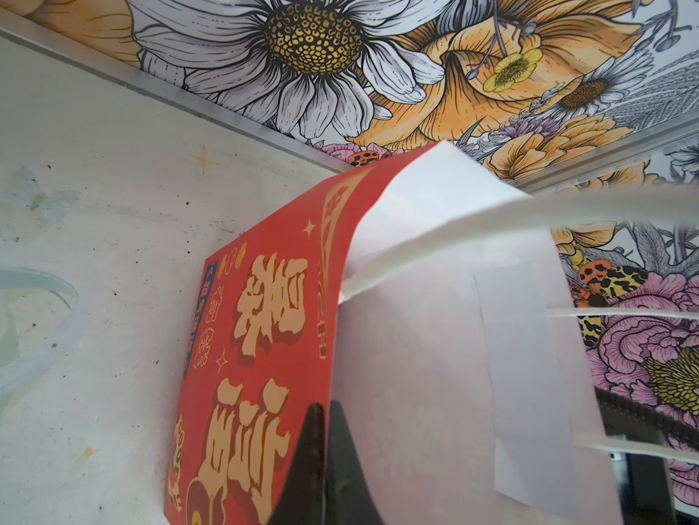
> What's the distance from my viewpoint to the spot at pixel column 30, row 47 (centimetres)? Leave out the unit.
23.2
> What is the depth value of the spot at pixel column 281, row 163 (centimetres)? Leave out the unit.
40.2
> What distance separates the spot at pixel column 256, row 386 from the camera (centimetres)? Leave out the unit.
12.8
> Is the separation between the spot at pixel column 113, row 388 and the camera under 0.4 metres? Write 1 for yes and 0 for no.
1
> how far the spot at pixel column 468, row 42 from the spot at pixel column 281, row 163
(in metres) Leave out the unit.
0.259
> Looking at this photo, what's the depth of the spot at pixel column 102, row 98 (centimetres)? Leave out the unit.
26.1
